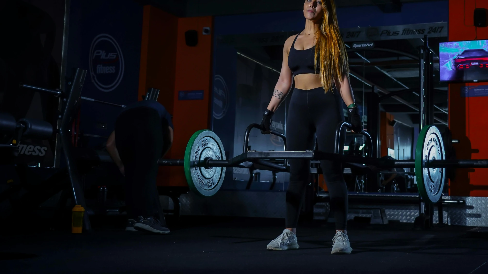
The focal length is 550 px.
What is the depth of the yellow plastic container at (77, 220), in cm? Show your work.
Opposite edges: (78, 204), (77, 233)
Actual span ≈ 21.6 cm
Apparent span = √((78 - 77)² + (233 - 204)²) = 29 px
Depth = focal length · actual span / apparent span = 550 · 21.6 / 29 = 409.7 cm
